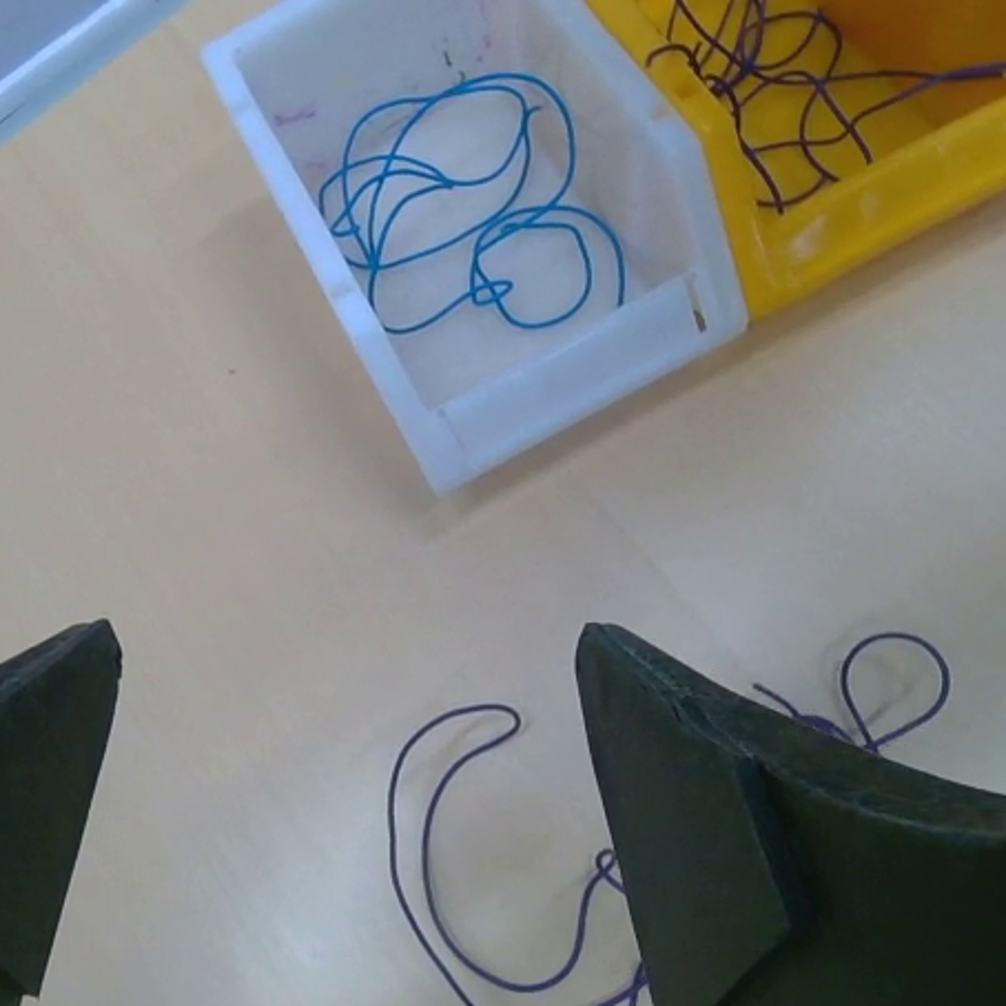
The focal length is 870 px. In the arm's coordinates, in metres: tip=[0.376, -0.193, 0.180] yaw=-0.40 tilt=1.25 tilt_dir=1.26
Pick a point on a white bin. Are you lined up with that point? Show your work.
White bin: at (444, 43)
Where the gripper would land if lowered straight down: (479, 750)
Offset right in the image ≈ 0.005 m (as if seen from straight overhead; perspective puts the point's pixel left of the landing spot)
Offset up in the image ≈ 0.271 m
Image right, in the arm's axes = (cos(yaw), sin(yaw)) = (cos(-0.40), sin(-0.40)) = (0.921, -0.389)
Image up, in the arm's axes = (-sin(yaw), cos(yaw)) = (0.389, 0.921)
Move = offset right * image right + offset up * image up = 0.005 * (0.921, -0.389) + 0.271 * (0.389, 0.921) = (0.110, 0.248) m
New position = tip + move = (0.376, -0.193) + (0.110, 0.248) = (0.486, 0.055) m
Length of the move = sqrt(0.110^2 + 0.248^2) = 0.271 m
Lined up (within 0.02 m)? 0.271 >= 0.02, so no
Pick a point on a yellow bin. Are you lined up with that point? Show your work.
Yellow bin: at (960, 142)
Where the gripper would land if lowered straight down: (479, 750)
Offset right in the image ≈ 0.169 m
Offset up in the image ≈ 0.177 m
Image right, in the arm's axes = (cos(yaw), sin(yaw)) = (cos(-0.40), sin(-0.40)) = (0.921, -0.389)
Image up, in the arm's axes = (-sin(yaw), cos(yaw)) = (0.389, 0.921)
Move = offset right * image right + offset up * image up = 0.169 * (0.921, -0.389) + 0.177 * (0.389, 0.921) = (0.225, 0.097) m
New position = tip + move = (0.376, -0.193) + (0.225, 0.097) = (0.601, -0.096) m
Length of the move = sqrt(0.225^2 + 0.097^2) = 0.245 m
Lined up (within 0.02 m)? 0.245 >= 0.02, so no
